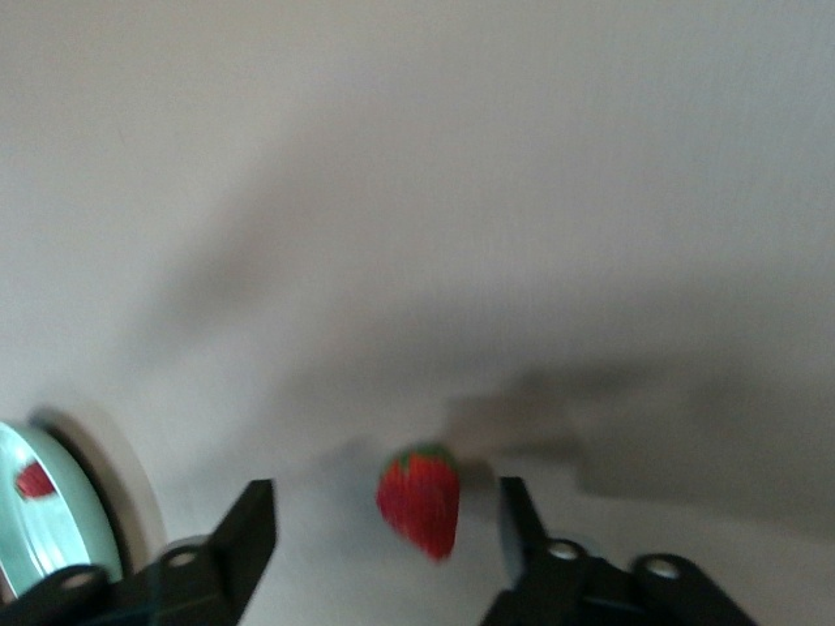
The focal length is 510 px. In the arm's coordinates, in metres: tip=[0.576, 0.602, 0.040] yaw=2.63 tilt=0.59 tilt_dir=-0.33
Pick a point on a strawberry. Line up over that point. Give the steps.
Strawberry: at (419, 502)
Going straight down, the gripper lands at: (429, 464)
Gap right in the image ≈ 0.001 m
Gap up in the image ≈ -0.011 m
Image right, in the arm's axes = (cos(yaw), sin(yaw)) = (cos(2.63), sin(2.63)) = (-0.872, 0.490)
Image up, in the arm's axes = (-sin(yaw), cos(yaw)) = (-0.490, -0.872)
Move = gap right × image right + gap up × image up = 0.001 × (-0.872, 0.490) + (-0.011) × (-0.490, -0.872) = (0.005, 0.010) m
Target = tip + move = (0.576, 0.602) + (0.005, 0.010) = (0.581, 0.612) m
Distance to move = √(0.005² + 0.010²) = 0.011 m
Already lined up (within 0.02 m)? 0.011 < 0.02, so yes
